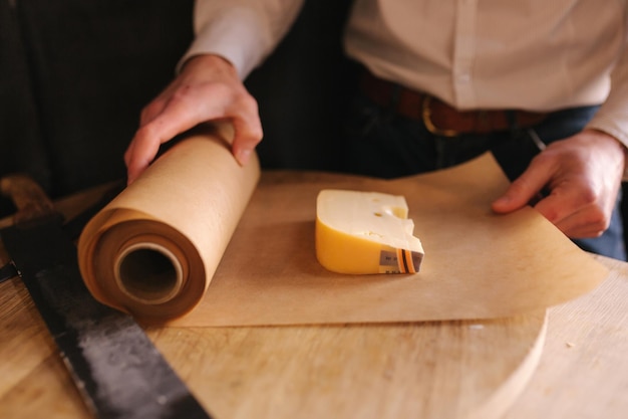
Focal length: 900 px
- The roll of parchment paper — depth?
- 812 mm
- The cardboard tube core — depth?
- 860 mm
- The surface at [504, 276] — depth?
- 857 mm
- The metal belt buckle — depth?
- 1184 mm
- The surface at [47, 304] — depth?
- 835 mm
- The wedge of cheese — depth?
- 877 mm
